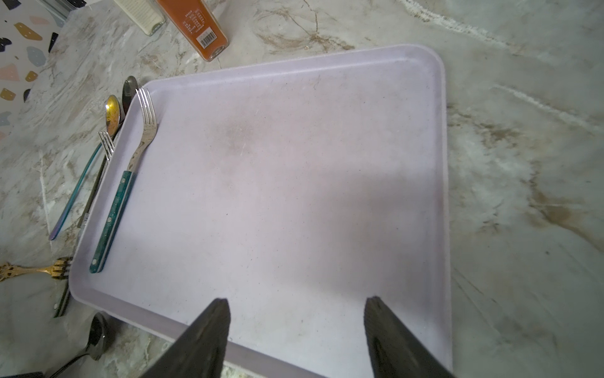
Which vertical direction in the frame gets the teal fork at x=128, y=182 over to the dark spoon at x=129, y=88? Up.
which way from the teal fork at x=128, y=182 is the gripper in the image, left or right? Right.
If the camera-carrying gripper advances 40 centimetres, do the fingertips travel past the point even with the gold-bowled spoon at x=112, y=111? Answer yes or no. Yes.
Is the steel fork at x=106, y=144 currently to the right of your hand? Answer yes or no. No.
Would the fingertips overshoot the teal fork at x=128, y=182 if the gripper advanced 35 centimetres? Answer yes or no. Yes.
